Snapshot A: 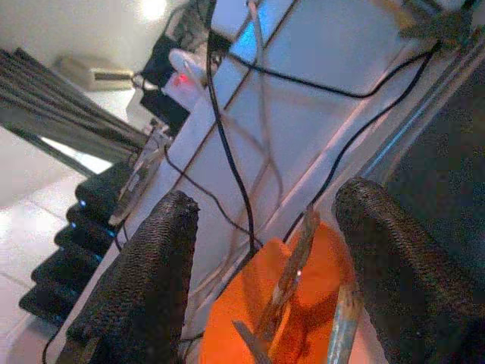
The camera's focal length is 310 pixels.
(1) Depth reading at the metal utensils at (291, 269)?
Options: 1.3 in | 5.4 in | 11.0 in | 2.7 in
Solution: 11.0 in
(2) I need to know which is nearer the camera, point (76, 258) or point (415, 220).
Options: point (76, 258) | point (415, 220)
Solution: point (415, 220)
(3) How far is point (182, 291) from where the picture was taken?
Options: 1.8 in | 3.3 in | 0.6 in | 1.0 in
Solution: 3.3 in
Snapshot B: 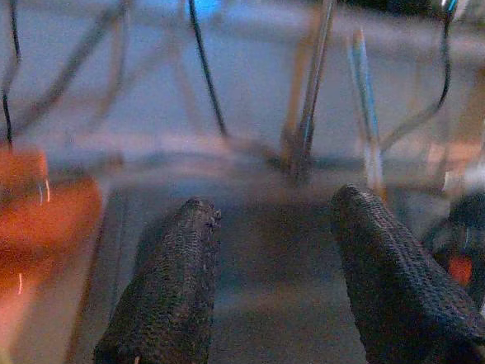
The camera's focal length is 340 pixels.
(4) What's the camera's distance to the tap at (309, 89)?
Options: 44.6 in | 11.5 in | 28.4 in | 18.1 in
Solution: 18.1 in
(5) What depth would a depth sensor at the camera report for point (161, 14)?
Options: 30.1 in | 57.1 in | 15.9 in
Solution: 15.9 in
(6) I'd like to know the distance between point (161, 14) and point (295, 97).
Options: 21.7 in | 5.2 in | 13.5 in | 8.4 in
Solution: 8.4 in
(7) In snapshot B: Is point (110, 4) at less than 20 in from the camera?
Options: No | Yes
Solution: Yes
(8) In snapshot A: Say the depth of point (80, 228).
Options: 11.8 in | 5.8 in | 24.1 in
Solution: 24.1 in
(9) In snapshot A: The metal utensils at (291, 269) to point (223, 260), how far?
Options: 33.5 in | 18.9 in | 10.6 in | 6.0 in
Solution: 10.6 in
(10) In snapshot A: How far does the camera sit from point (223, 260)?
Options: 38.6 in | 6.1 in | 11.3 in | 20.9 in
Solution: 20.9 in
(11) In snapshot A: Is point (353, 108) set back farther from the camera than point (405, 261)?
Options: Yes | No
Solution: Yes
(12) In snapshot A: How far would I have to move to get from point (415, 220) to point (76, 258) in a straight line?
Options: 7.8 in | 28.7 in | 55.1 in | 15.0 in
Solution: 28.7 in
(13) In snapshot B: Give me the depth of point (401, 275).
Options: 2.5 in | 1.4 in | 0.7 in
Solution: 2.5 in
